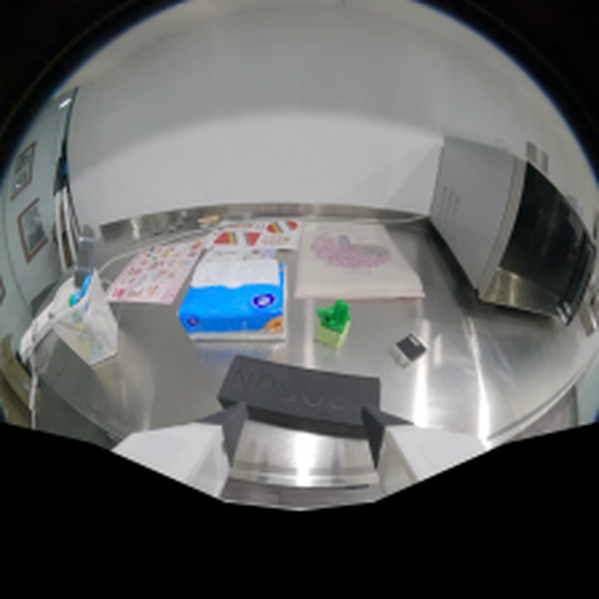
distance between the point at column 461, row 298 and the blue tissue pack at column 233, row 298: 39.4 centimeters.
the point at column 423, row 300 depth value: 35.8 centimeters.
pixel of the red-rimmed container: No red-rimmed container in this image.
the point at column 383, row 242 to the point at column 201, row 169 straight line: 51.0 centimeters.
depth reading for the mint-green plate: Not in frame.
